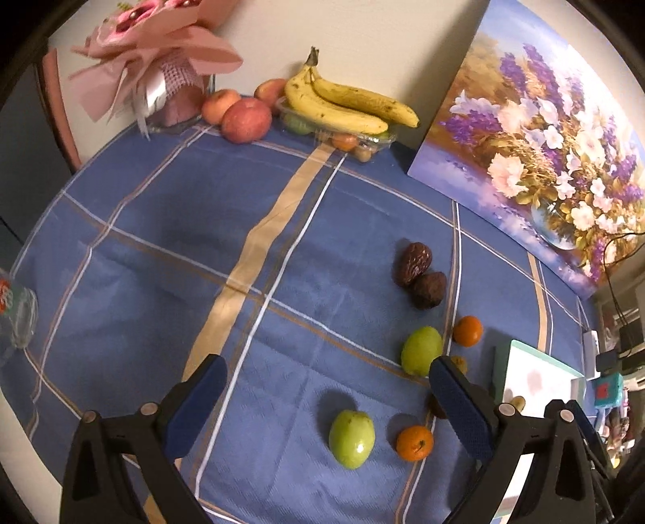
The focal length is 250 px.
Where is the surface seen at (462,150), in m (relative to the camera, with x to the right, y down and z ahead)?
(0.208, -0.203, 0.296)

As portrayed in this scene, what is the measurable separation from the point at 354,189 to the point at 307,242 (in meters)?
0.113

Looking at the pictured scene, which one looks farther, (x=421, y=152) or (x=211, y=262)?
(x=421, y=152)

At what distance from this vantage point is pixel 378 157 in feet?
1.196

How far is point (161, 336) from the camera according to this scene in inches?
7.36

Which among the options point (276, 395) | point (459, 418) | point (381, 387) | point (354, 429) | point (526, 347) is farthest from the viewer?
point (526, 347)

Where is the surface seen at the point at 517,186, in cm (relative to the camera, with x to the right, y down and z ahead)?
(31.7, -16.0, 29.7)

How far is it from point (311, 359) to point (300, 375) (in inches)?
0.69

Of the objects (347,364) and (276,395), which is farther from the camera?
(347,364)

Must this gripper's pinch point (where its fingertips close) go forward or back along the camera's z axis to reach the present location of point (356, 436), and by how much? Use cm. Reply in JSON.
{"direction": "forward", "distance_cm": 3.1}

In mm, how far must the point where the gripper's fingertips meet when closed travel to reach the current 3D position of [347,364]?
97

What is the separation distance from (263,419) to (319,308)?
11.4 centimetres

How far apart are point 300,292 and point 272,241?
0.208 feet

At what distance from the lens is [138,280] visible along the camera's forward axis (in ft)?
0.658

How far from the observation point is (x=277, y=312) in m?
0.223

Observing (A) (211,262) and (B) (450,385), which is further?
(A) (211,262)

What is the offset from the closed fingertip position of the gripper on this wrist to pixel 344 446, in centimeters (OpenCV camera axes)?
(1.4, 8.9, 2.9)

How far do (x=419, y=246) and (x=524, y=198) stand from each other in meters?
0.261

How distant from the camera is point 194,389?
7.4cm

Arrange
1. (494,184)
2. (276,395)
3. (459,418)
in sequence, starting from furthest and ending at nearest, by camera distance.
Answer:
(494,184) → (276,395) → (459,418)

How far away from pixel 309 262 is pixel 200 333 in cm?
12.8

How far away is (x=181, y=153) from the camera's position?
28.5cm

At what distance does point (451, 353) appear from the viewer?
0.801ft

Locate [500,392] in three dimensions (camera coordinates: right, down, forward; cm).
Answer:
(19.8, 12.4, 20.9)

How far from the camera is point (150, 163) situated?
0.879ft

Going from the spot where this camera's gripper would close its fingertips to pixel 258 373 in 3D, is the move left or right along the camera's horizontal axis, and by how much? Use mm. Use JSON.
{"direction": "left", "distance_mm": 58}

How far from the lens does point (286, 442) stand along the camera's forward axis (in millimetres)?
176
